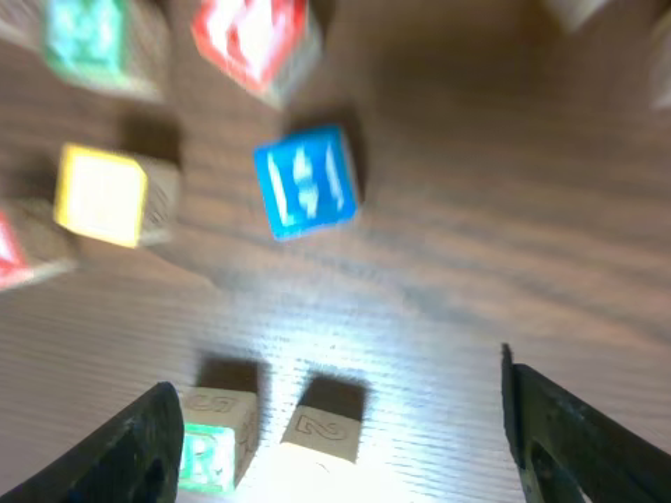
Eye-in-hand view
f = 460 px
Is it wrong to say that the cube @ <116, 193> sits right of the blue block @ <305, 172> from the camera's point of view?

yes

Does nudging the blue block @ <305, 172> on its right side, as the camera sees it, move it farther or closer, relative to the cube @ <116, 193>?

closer

